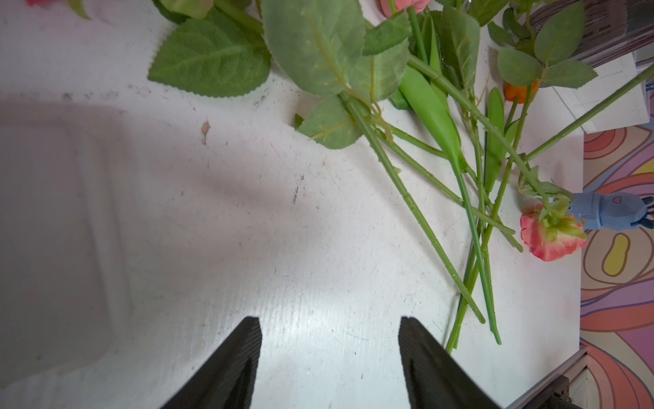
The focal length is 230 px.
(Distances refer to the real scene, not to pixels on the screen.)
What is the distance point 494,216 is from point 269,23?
0.860 ft

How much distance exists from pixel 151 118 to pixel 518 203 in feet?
1.36

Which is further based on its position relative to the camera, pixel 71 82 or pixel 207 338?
pixel 207 338

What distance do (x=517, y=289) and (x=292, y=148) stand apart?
37.1 centimetres

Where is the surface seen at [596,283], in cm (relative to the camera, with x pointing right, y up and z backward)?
(63.9, -18.4, -54.2)

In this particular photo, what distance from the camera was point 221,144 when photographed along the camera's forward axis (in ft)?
0.38

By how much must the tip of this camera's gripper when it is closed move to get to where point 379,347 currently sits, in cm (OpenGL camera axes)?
(3.9, -5.5, -8.0)

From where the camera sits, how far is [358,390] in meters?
0.16

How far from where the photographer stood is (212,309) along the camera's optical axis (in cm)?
11.3

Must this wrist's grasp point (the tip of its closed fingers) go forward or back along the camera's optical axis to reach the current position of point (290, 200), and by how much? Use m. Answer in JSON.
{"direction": "forward", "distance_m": 0.041}

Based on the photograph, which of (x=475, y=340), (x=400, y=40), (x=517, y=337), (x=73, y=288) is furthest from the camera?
(x=517, y=337)

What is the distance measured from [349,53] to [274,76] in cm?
4.9

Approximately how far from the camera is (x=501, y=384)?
0.29 metres

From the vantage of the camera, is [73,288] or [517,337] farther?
[517,337]

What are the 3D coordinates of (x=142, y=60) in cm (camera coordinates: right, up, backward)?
(-8.1, 5.7, -10.0)

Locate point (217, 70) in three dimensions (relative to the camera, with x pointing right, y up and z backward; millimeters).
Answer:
(-52, 58, -108)

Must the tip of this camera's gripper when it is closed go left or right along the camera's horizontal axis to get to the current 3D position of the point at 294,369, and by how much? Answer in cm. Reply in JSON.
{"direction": "left", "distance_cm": 2.0}

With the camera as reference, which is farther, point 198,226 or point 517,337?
point 517,337

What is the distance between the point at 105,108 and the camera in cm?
9.3

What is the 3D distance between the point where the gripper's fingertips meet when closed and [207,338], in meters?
0.06

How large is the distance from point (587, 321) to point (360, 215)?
0.75 meters

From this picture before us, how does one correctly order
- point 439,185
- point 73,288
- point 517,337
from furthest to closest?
1. point 517,337
2. point 439,185
3. point 73,288

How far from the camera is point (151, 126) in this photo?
10.1 cm

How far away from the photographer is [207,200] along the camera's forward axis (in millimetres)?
113

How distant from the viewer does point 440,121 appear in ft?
0.58

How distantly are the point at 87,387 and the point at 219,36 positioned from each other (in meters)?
0.15

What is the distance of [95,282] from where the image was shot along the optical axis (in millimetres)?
90
